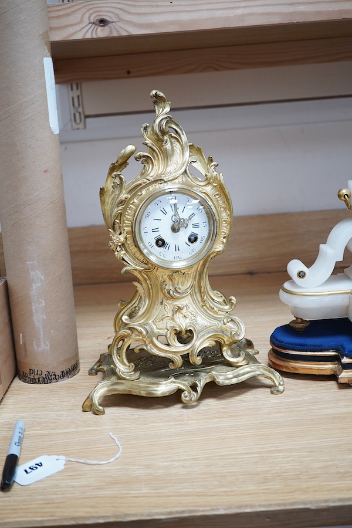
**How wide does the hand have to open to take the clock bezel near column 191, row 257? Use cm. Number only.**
9

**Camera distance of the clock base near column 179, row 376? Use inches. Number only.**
37

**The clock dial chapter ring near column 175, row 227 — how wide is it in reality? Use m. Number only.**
0.09

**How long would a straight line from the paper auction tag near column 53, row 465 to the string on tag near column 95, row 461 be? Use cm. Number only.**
4

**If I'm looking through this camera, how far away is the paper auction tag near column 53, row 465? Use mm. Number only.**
834

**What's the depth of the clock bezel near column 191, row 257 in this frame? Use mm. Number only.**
925

